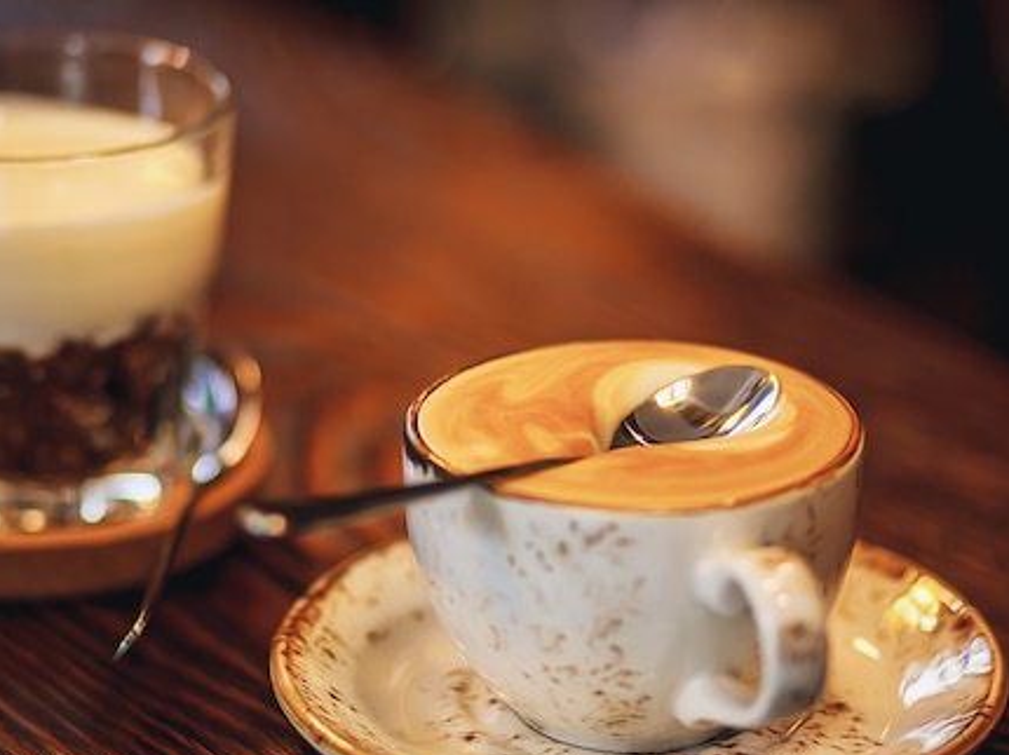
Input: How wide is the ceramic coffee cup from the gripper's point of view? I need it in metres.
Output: 0.085 meters
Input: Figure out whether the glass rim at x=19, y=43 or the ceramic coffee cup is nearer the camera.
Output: the ceramic coffee cup
